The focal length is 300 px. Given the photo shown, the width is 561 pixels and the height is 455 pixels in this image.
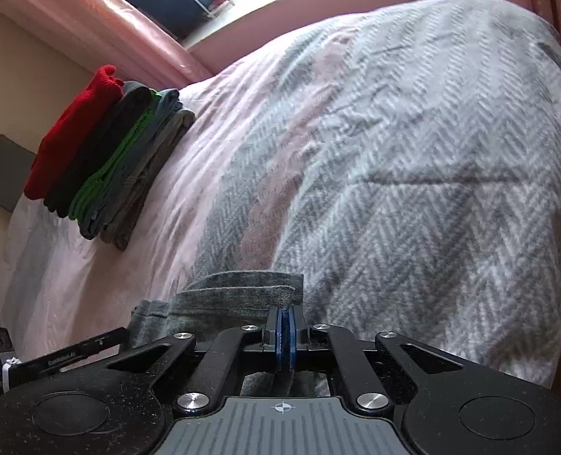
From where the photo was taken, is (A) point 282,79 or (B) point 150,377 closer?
(B) point 150,377

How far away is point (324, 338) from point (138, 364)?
0.058 metres

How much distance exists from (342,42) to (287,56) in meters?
0.088

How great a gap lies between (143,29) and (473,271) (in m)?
1.539

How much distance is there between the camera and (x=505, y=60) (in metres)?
0.145

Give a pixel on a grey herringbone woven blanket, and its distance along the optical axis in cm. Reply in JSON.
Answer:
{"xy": [426, 185], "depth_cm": 16.6}

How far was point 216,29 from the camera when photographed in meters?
1.126

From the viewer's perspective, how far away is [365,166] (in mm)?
216

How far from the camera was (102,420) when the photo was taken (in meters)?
0.043

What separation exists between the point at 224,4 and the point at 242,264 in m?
1.561

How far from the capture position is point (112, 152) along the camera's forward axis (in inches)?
18.66

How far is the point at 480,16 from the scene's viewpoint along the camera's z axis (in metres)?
0.179

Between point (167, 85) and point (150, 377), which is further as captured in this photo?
point (167, 85)

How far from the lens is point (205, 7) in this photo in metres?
1.307

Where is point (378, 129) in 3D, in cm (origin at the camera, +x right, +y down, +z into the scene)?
(7.6, -7.6, 21.9)

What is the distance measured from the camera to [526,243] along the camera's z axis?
0.358 ft

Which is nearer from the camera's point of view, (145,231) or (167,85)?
(145,231)

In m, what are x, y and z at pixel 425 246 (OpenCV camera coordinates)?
(0.081, 0.010, 0.157)
